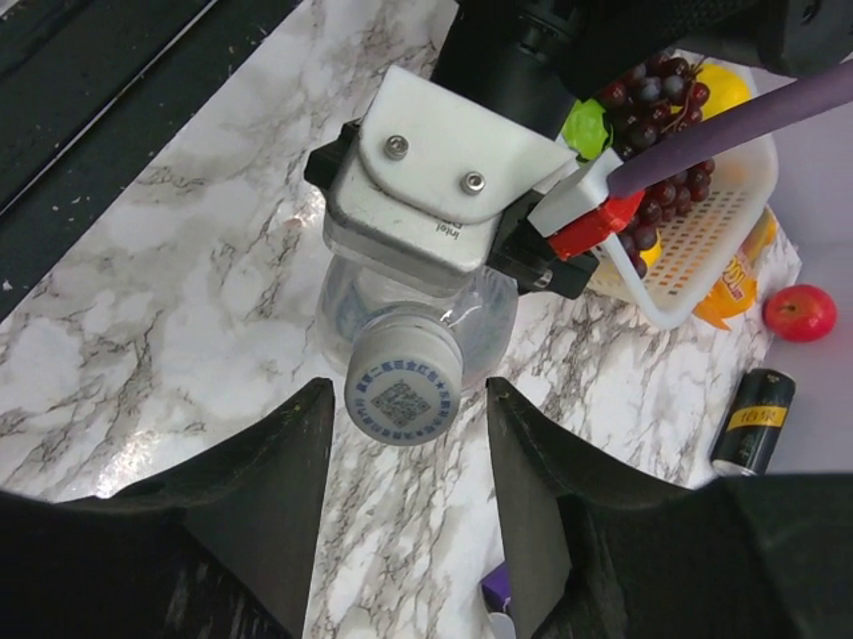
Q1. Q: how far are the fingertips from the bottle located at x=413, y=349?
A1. approx 2.4cm

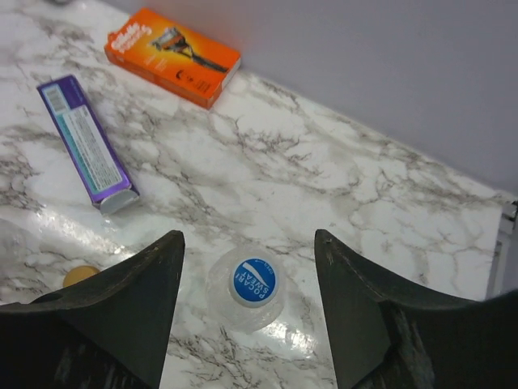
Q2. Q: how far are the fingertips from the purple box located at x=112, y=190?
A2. approx 27.8cm

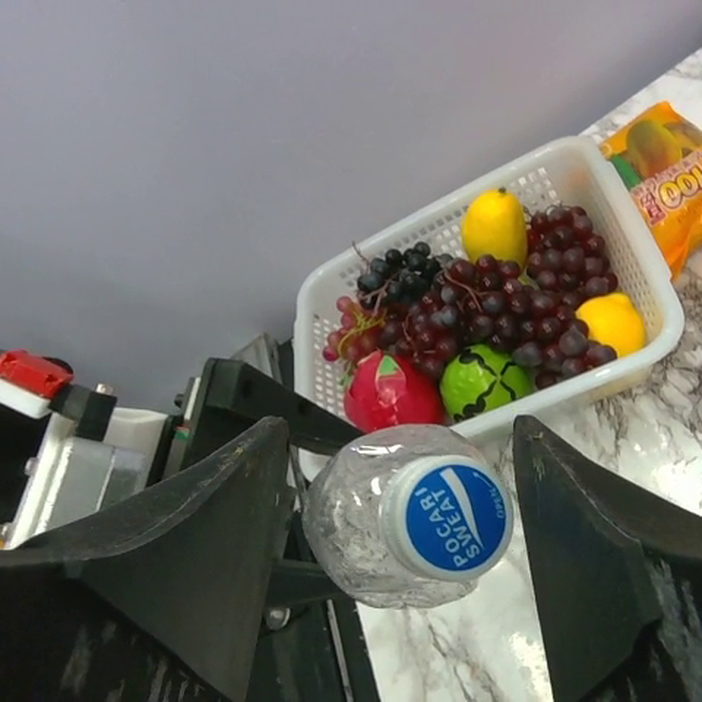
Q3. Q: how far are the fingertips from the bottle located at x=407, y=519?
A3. approx 2.5cm

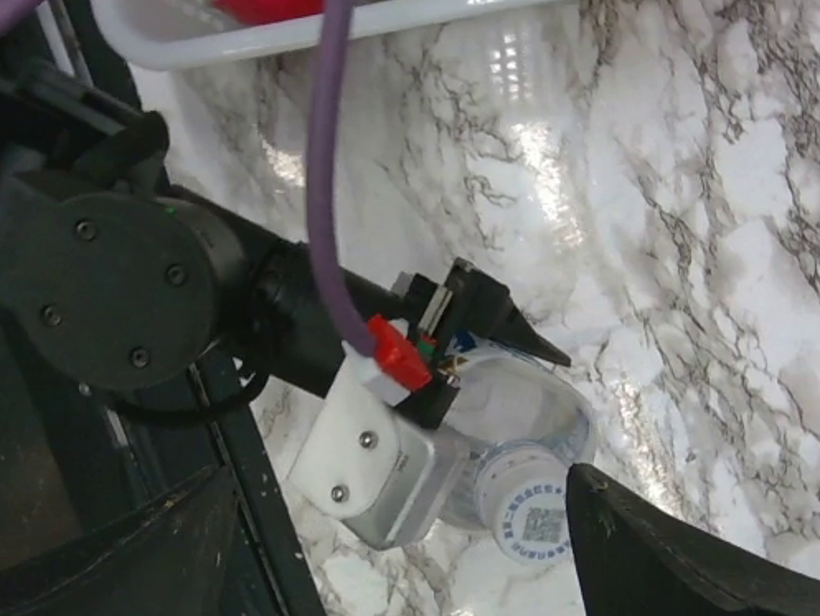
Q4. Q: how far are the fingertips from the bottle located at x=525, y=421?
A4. approx 8.6cm

